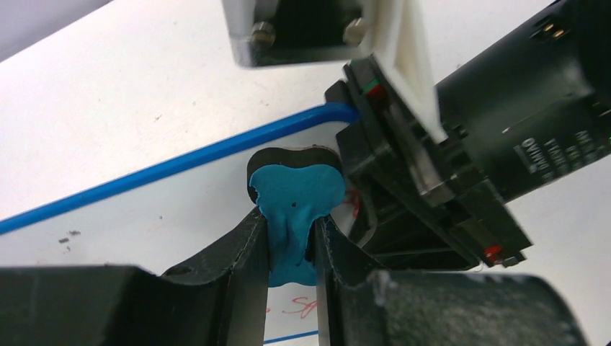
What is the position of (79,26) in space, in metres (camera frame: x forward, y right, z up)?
(0.434, -0.316, 0.212)

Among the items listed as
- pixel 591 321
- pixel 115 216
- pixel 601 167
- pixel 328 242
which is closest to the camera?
pixel 328 242

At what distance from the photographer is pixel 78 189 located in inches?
14.43

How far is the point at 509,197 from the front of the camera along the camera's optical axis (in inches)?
4.57

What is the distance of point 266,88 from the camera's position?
1.303ft

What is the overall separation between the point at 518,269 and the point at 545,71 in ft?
1.000

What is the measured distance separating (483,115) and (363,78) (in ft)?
0.145

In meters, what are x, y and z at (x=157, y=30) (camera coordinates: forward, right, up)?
(0.427, -0.202, 0.202)

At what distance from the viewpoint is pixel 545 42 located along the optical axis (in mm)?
100

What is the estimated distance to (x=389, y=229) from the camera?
0.143 m

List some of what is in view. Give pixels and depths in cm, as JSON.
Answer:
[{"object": "blue-and-black eraser", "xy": [295, 191], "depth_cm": 11.6}]

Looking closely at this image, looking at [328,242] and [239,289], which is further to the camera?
[328,242]

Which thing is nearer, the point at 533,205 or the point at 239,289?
the point at 239,289

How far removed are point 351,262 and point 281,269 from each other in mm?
56

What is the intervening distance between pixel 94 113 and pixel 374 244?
403 millimetres

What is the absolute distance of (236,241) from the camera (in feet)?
0.323

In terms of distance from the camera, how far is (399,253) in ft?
0.511

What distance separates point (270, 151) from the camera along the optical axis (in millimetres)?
117
